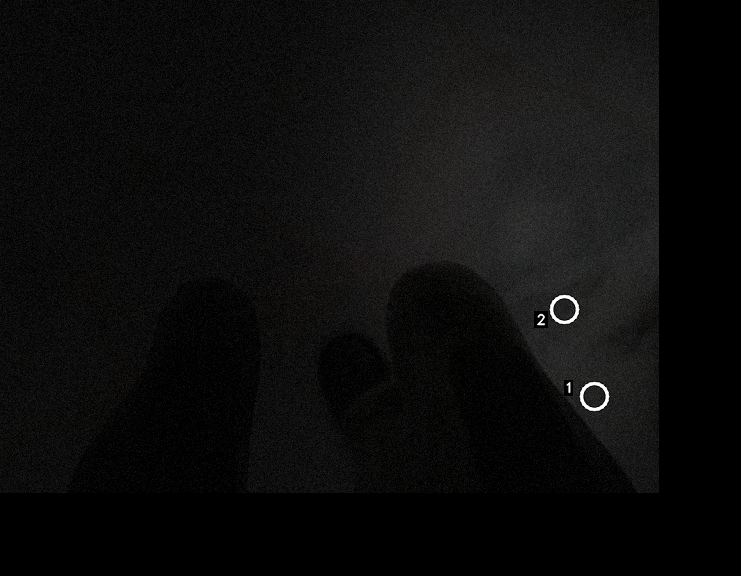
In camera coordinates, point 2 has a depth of 66 cm.
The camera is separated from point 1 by 66 cm.
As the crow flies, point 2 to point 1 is 9 cm.
